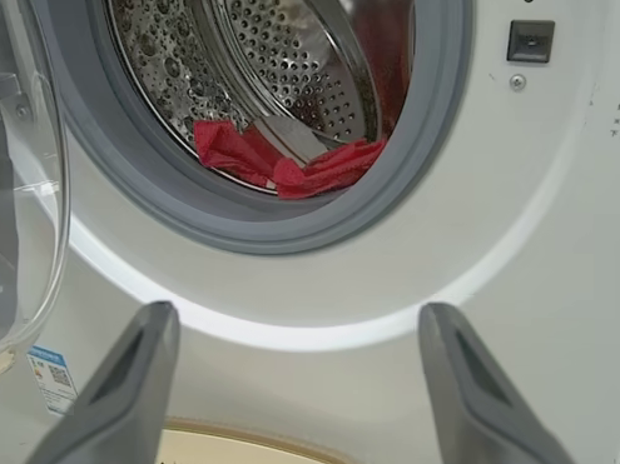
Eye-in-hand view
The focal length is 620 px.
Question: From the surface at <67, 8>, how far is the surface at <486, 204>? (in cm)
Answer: 34 cm

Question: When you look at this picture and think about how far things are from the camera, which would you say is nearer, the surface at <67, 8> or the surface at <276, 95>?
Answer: the surface at <67, 8>

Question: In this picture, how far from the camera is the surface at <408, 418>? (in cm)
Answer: 46 cm

